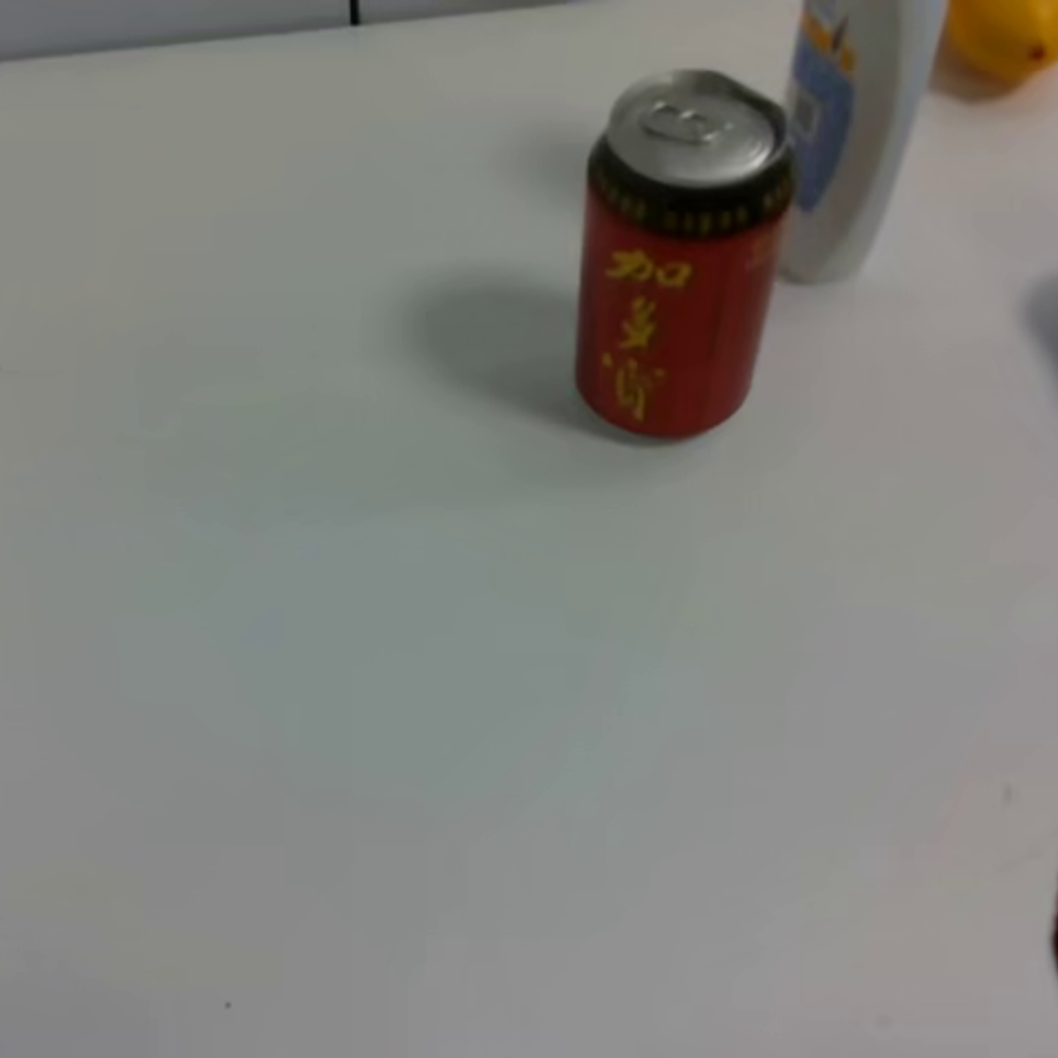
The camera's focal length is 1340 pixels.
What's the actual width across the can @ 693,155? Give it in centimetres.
6.0
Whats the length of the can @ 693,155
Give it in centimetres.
12.4
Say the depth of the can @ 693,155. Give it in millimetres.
408
